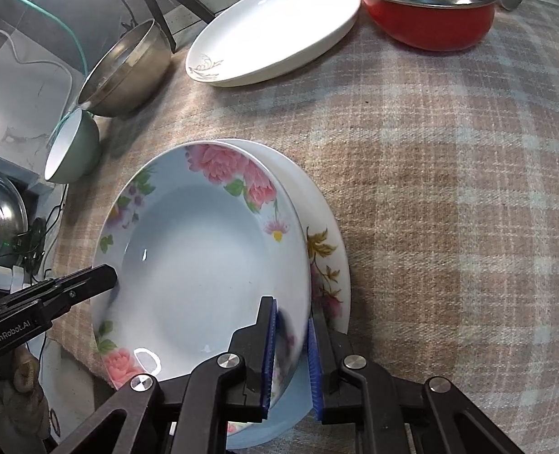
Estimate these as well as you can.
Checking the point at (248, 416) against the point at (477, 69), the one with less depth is the point at (248, 416).
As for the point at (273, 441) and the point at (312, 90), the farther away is the point at (312, 90).
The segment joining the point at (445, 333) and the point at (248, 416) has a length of 11.2 cm.
